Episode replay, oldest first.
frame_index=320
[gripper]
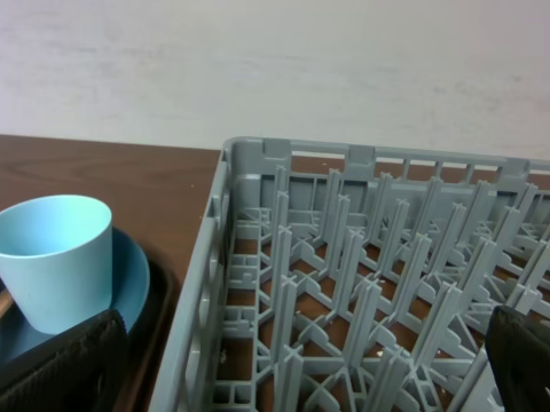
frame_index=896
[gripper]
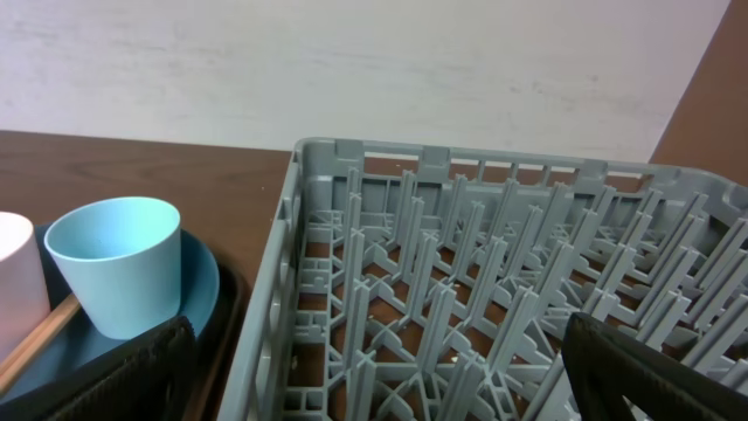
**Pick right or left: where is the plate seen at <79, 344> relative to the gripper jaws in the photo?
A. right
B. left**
B.

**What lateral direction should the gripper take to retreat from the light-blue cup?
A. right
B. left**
A.

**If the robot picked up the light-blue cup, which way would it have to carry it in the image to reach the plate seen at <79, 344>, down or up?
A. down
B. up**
A.

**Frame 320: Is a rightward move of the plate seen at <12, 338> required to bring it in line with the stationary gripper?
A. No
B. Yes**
B.

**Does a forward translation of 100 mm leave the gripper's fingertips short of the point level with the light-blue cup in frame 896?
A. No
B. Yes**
B.

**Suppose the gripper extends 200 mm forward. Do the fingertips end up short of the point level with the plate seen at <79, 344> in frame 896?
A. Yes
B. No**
B.

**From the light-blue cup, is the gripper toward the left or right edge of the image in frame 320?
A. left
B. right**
B.

